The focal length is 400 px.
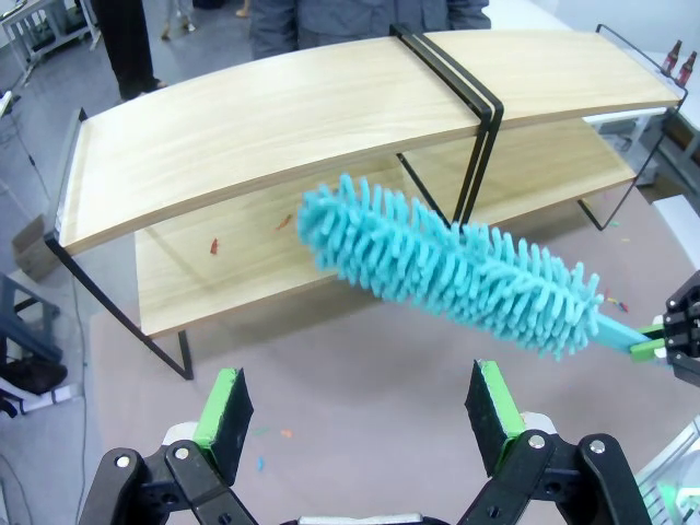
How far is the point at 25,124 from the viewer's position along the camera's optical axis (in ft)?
7.11

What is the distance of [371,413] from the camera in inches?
21.09

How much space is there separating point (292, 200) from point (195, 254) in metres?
0.15

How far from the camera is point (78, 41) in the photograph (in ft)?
9.45

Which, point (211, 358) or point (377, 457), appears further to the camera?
point (211, 358)

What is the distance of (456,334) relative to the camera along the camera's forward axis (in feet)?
1.95

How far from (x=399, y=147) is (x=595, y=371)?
504 millimetres

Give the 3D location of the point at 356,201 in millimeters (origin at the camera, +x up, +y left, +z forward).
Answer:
(56, -5, 332)

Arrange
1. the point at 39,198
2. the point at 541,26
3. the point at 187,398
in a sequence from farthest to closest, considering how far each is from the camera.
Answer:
1. the point at 39,198
2. the point at 541,26
3. the point at 187,398

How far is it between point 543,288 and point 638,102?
0.34 metres

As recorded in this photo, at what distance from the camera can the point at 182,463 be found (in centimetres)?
8.9

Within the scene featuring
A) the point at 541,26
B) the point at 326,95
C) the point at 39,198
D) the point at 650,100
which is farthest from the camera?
the point at 39,198

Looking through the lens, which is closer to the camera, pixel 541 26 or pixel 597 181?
pixel 597 181

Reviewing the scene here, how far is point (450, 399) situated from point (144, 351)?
1.597 ft

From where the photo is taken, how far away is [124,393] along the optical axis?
1.794 feet

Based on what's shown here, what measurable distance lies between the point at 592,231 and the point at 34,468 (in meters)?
2.03

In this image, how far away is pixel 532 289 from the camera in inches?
11.65

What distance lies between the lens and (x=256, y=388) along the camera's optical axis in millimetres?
556

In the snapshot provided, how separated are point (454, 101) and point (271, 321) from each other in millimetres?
419

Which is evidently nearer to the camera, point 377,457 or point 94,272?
point 377,457

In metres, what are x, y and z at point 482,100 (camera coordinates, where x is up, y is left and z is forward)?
(0.160, -0.127, 0.341)

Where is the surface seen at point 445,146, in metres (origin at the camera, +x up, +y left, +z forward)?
(0.191, -0.149, 0.589)

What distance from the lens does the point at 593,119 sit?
0.88 metres
